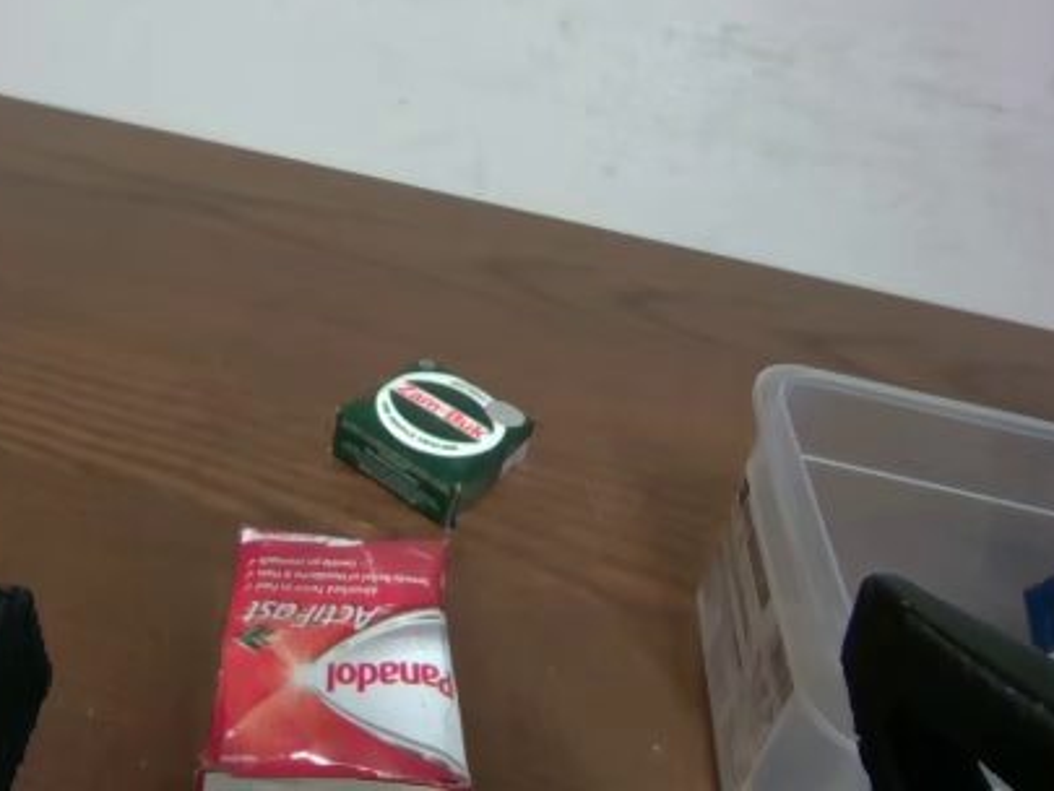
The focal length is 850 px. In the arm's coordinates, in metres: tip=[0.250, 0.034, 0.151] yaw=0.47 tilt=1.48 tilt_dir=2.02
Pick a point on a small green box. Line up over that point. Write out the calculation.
Small green box: pixel (428, 435)
Going straight down, the gripper lands: below the picture
Gap right in the picture ≈ 0.027 m
Gap up in the picture ≈ 0.205 m
Picture right, in the arm's axes = (cos(yaw), sin(yaw)) = (cos(0.47), sin(0.47)) = (0.892, 0.453)
Picture up, in the arm's axes = (-sin(yaw), cos(yaw)) = (-0.453, 0.892)
Move = gap right × picture right + gap up × picture up = 0.027 × (0.892, 0.453) + 0.205 × (-0.453, 0.892) = (-0.069, 0.195) m
New position = tip + move = (0.250, 0.034) + (-0.069, 0.195) = (0.181, 0.229) m
Distance to move = √((-0.069)² + 0.195²) = 0.207 m
Lined up before moving (within 0.02 m)? 0.207 ≥ 0.02, so no
